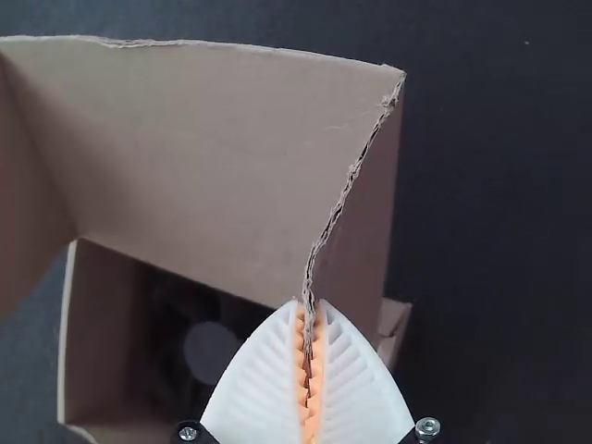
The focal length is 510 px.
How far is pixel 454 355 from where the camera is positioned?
0.28 meters

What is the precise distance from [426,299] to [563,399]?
0.371 feet

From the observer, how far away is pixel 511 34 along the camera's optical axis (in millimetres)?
269

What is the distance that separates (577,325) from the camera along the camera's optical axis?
257 mm

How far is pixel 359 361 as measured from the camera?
0.407ft

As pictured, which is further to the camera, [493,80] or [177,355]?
[177,355]

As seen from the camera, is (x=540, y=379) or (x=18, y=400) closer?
(x=540, y=379)

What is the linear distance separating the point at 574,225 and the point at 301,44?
20.5 cm

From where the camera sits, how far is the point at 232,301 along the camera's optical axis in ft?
0.96

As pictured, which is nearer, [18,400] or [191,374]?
[191,374]

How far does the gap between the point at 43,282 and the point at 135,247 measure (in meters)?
0.19

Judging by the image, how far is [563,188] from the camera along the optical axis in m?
0.26

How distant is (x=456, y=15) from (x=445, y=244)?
0.14m

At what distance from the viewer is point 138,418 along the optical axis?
0.975 feet

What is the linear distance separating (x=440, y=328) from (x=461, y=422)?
0.204 feet

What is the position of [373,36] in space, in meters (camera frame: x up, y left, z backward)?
(0.123, -0.044, -0.296)

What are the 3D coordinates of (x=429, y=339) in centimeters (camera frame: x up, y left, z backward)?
(-6.3, -7.4, -28.5)

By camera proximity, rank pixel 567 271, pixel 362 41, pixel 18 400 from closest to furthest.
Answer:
pixel 567 271, pixel 362 41, pixel 18 400

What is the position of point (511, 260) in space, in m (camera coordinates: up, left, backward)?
(-0.016, -0.119, -0.271)

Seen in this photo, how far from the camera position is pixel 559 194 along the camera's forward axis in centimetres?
26.2

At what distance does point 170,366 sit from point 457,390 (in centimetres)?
17.9

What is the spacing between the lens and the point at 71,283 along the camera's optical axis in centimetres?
25.6

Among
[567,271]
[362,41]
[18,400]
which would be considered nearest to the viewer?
[567,271]
